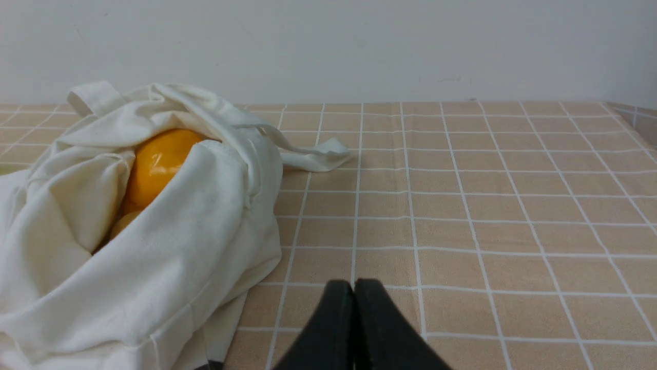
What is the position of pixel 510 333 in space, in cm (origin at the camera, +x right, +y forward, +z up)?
(10.6, 28.7, -8.6)

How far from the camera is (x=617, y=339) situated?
27.8 cm

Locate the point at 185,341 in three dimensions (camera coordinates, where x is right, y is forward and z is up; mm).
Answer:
(-78, 239, -76)

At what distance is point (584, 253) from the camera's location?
0.339 metres

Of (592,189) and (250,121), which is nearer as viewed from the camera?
(250,121)

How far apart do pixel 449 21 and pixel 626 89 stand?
0.220 m

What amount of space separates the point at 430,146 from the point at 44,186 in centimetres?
33.5

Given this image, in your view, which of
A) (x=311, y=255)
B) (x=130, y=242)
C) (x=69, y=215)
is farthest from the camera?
(x=311, y=255)

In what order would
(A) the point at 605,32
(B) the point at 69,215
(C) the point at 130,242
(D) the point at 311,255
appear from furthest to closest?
(A) the point at 605,32 → (D) the point at 311,255 → (B) the point at 69,215 → (C) the point at 130,242

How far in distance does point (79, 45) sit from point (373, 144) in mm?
353

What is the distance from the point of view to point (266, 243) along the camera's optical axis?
30.3cm

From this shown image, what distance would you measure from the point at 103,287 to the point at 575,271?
0.967 ft

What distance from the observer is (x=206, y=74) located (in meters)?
0.547

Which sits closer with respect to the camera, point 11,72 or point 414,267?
point 414,267

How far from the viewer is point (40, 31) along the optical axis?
0.521 metres

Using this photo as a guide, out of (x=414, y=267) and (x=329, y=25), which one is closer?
(x=414, y=267)

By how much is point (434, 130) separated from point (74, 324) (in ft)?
1.265

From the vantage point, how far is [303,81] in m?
0.548

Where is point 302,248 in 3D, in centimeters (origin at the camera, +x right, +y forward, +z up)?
(-2.8, 36.0, -4.3)

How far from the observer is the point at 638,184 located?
1.324 feet

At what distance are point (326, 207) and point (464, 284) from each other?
0.136m

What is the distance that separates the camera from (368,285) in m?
0.111

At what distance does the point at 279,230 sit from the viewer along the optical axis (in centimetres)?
38.1
